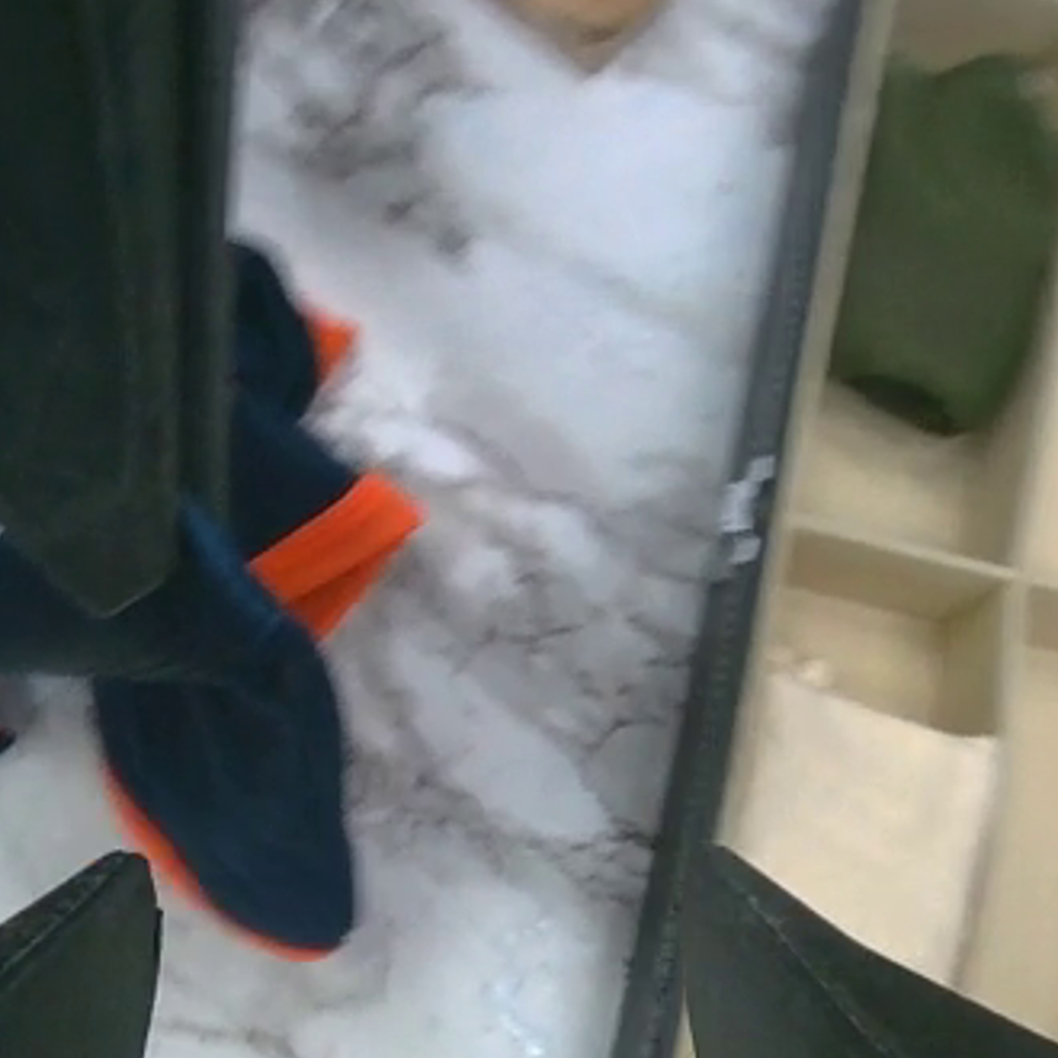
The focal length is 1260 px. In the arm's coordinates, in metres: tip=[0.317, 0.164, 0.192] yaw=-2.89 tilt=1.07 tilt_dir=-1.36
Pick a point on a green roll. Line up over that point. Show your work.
Green roll: pixel (957, 226)
Going straight down, the gripper lands at: (399, 924)
Error right in the image ≈ 0.141 m
Error up in the image ≈ 0.170 m
Image right, in the arm's axes = (cos(yaw), sin(yaw)) = (cos(-2.89), sin(-2.89)) = (-0.969, -0.249)
Image up, in the arm's axes = (-sin(yaw), cos(yaw)) = (0.249, -0.969)
Move = error right × image right + error up × image up = 0.141 × (-0.969, -0.249) + 0.170 × (0.249, -0.969) = (-0.094, -0.200) m
Target = tip + move = (0.317, 0.164) + (-0.094, -0.200) = (0.223, -0.036) m
Length of the move = √((-0.094)² + (-0.200)²) = 0.221 m
Lined up before the move (within 0.02 m)? 0.221 ≥ 0.02, so no
